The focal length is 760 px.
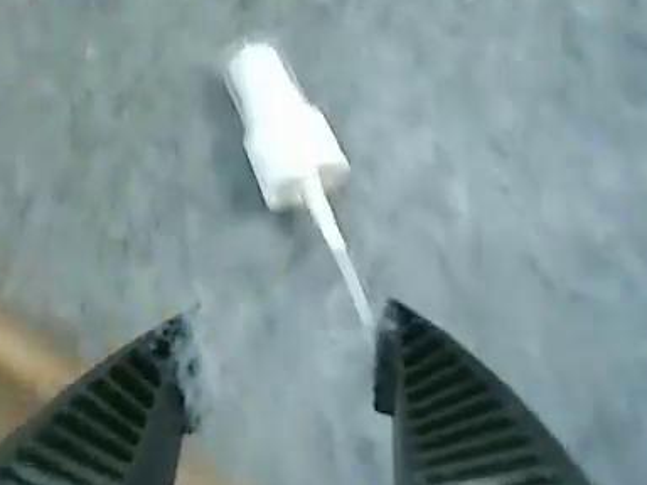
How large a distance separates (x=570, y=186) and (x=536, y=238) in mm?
16

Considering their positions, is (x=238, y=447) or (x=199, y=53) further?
(x=199, y=53)

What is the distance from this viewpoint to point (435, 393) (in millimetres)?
110

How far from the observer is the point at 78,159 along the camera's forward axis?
8.15 inches

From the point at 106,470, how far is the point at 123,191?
12.1 centimetres

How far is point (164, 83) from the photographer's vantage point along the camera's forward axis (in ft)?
0.690

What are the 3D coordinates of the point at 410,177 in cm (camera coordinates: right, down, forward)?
(2.3, -1.7, 20.2)

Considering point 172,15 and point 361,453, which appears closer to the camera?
point 361,453

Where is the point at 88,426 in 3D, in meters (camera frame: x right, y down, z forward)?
(-0.032, 0.025, 0.101)

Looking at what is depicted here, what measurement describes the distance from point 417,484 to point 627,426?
0.115m

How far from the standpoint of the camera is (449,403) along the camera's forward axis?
0.353ft

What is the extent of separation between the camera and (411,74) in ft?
0.683

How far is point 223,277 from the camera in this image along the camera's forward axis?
0.199 meters

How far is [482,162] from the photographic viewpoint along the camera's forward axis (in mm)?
203

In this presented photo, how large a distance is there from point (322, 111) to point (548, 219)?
0.210 ft

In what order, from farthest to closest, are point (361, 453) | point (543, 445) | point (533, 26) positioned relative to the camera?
point (533, 26), point (361, 453), point (543, 445)

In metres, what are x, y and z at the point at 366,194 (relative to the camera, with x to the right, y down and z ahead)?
(0.011, -0.013, 0.202)

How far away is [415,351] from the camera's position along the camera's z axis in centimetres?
12.1

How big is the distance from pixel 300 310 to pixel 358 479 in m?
0.043

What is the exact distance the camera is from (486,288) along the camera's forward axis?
0.643ft

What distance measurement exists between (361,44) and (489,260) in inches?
2.67

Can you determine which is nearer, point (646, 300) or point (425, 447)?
point (425, 447)

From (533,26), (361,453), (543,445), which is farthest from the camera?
(533,26)
